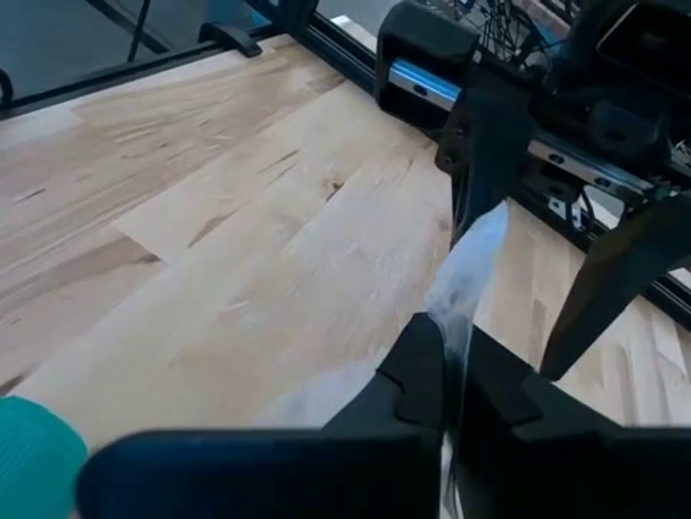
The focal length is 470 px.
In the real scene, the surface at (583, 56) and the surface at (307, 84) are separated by 0.407 metres, point to point.
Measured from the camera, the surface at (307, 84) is 0.522 metres away.
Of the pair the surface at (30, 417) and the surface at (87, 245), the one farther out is the surface at (87, 245).
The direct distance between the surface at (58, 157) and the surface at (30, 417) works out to 0.188 metres.
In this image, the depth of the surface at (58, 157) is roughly 0.311 metres.
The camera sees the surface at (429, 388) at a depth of 0.068 metres.
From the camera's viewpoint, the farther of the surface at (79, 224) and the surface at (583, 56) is the surface at (79, 224).
